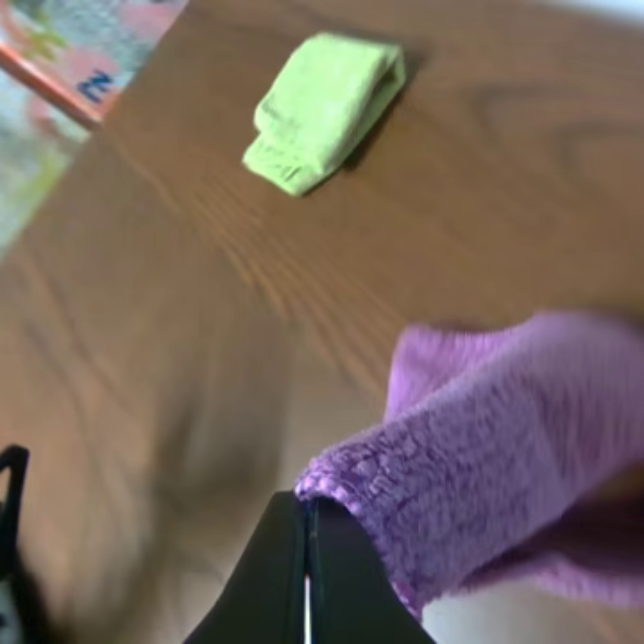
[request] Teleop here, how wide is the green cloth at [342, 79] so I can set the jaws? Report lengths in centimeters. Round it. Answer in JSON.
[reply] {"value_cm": 15}
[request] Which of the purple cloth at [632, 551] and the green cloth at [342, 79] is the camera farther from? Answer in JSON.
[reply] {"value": "green cloth"}
